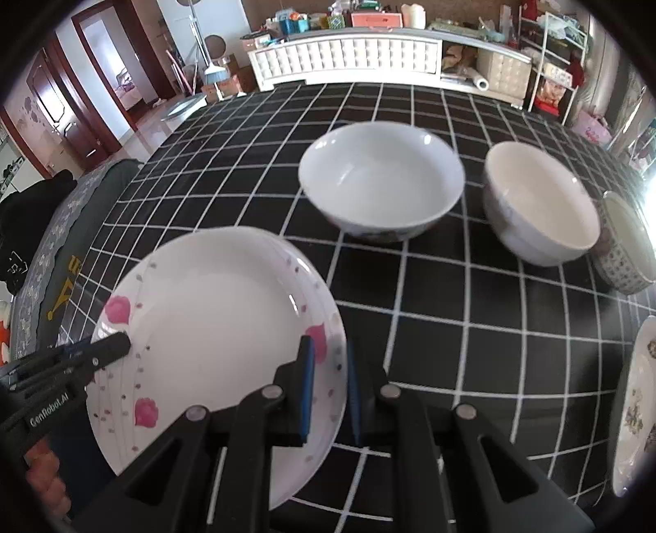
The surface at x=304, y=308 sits 13.5 centimeters from the camera.
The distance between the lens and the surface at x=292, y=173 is 23.3 centimeters.
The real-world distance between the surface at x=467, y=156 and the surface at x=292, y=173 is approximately 18.6 centimeters.
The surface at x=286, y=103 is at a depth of 32.0 centimeters.
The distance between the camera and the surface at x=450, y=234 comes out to 17.5 centimeters.
